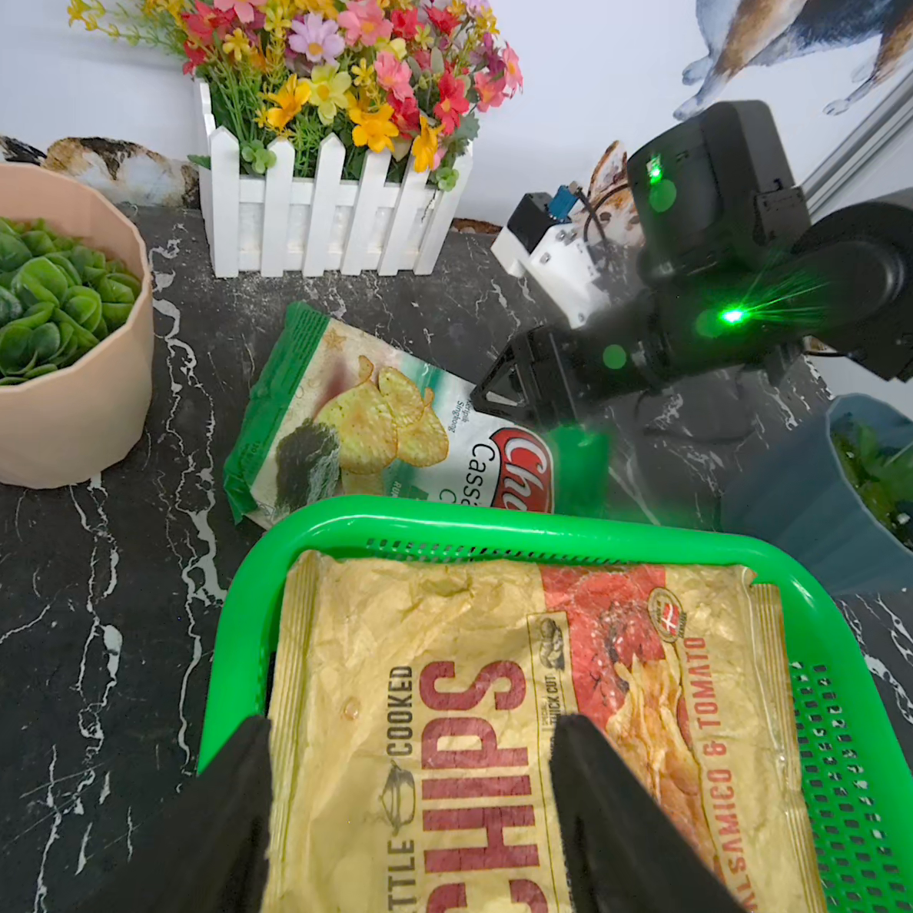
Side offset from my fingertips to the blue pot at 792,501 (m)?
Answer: 0.278 m right
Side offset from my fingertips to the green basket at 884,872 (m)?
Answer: 0.250 m right
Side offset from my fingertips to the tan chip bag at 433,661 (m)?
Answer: 0.006 m right
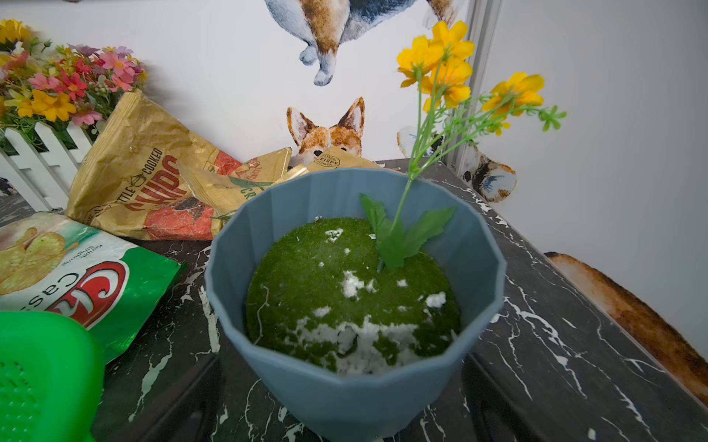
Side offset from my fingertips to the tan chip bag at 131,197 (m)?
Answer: 0.317 m left
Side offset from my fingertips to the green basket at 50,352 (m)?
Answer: 0.133 m left
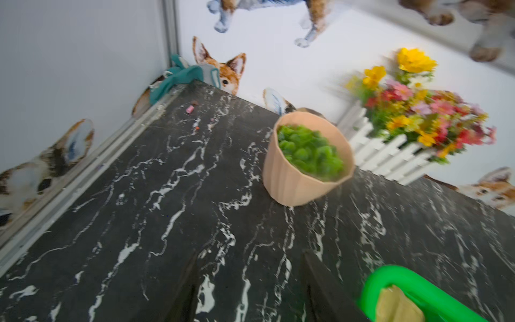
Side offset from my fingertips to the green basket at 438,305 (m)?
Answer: 0.227 m right
